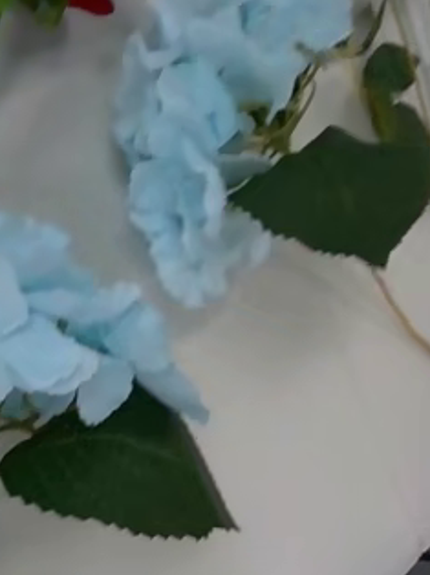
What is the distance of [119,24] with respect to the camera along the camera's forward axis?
0.363 meters

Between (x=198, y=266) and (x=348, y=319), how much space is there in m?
0.149

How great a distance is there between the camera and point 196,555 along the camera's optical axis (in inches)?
14.23

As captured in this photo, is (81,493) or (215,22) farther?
(215,22)

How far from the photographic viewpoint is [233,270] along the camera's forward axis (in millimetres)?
389

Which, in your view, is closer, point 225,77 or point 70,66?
point 225,77

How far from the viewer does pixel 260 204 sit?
0.290 metres

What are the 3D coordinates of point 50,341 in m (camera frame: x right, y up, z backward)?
(-0.055, -0.018, -0.237)

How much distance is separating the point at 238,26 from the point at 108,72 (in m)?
0.090

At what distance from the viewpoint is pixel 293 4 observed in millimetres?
315

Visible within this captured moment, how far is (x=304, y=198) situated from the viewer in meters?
0.291

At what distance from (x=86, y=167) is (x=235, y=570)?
0.222 metres

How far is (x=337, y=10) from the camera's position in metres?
0.312

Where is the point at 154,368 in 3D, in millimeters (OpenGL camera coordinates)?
(-23, -31, -270)

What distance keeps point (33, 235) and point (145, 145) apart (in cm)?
6.6

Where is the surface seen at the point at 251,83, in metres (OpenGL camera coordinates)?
(0.015, 0.085, -0.305)

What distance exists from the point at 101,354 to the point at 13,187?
0.340 ft

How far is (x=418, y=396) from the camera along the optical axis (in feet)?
1.527

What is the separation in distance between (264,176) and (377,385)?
0.629ft

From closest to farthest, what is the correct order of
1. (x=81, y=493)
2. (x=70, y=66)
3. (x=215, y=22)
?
(x=81, y=493) → (x=215, y=22) → (x=70, y=66)

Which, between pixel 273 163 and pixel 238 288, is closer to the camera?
pixel 273 163

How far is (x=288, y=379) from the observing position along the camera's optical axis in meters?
0.406

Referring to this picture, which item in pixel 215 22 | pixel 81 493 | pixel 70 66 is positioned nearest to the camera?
pixel 81 493
